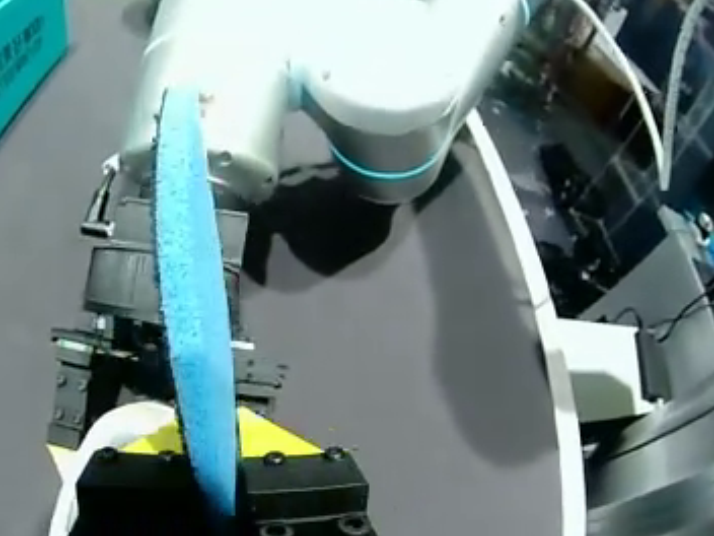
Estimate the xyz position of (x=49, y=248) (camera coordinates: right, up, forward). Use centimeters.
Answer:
(-25.3, 1.5, 29.2)

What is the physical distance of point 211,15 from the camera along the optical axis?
0.209m

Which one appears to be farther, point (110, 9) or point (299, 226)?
point (110, 9)

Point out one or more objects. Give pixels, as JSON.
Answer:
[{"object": "blue insole", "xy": [185, 258]}]

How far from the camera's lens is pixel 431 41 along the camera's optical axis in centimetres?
23.2

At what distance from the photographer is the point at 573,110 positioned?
3089 millimetres

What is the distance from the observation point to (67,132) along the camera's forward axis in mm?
366

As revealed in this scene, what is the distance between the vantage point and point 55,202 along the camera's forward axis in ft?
1.040

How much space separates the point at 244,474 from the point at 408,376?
28.1 centimetres

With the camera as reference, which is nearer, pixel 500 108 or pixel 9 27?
pixel 9 27

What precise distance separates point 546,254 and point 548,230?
0.200 meters

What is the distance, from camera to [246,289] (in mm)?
341

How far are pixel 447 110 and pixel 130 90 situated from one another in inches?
15.43

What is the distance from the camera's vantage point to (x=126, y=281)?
152 mm

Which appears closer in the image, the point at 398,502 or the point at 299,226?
the point at 398,502

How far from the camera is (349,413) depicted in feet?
1.035

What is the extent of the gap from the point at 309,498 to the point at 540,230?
1934mm

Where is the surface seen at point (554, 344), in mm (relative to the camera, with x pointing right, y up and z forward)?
(227, -83, 442)
